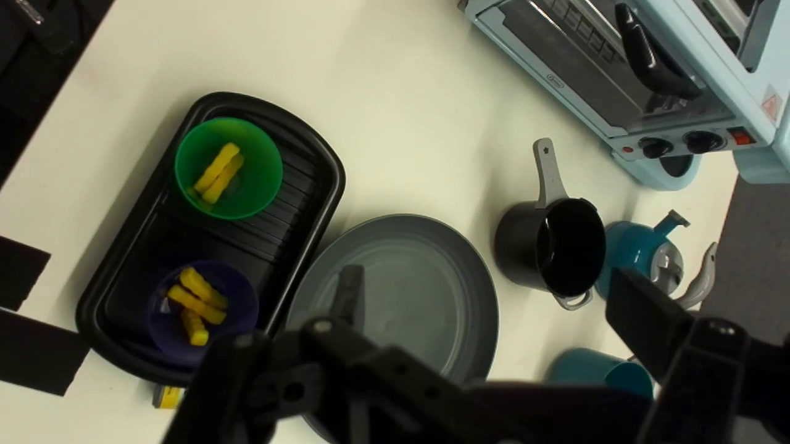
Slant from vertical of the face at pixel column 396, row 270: 89 deg
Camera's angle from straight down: 27 deg
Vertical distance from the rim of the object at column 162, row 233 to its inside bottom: 0.028m
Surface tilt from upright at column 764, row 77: 88 deg
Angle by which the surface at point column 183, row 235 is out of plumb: 89 deg
